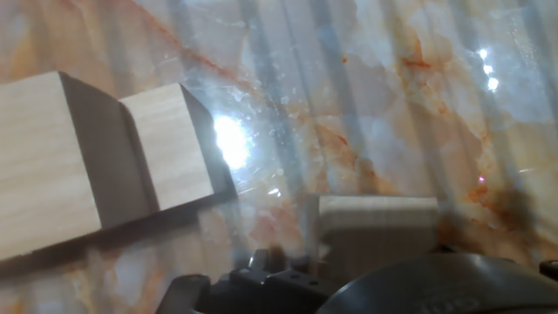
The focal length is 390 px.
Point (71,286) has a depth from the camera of 25 centimetres.
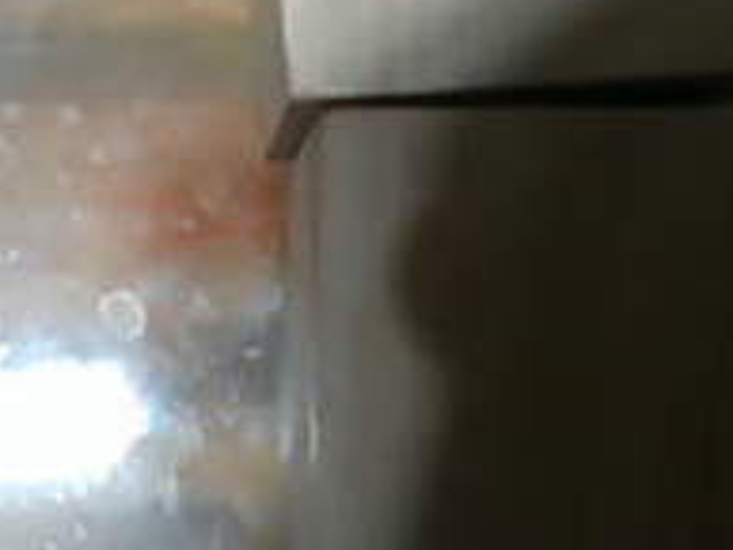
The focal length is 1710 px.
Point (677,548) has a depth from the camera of 20 centimetres.
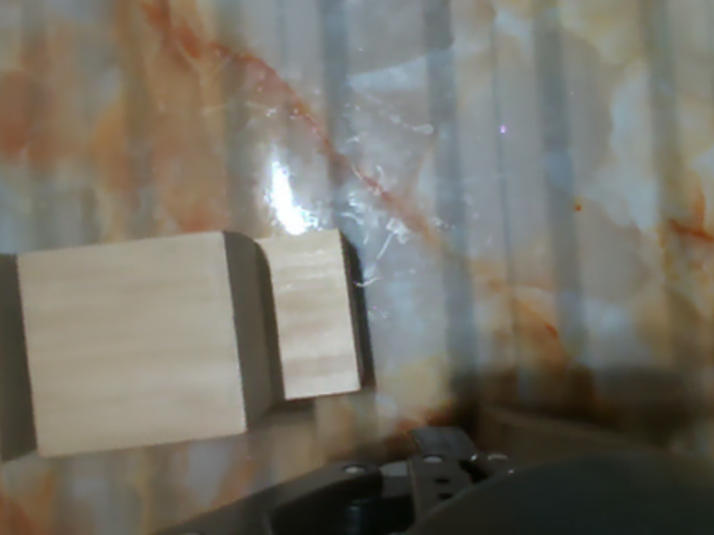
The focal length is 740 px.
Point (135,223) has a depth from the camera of 32 centimetres.
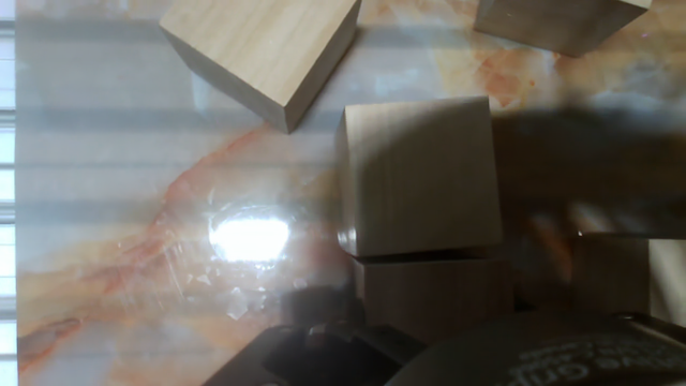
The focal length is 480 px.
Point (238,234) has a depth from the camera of 24 centimetres.
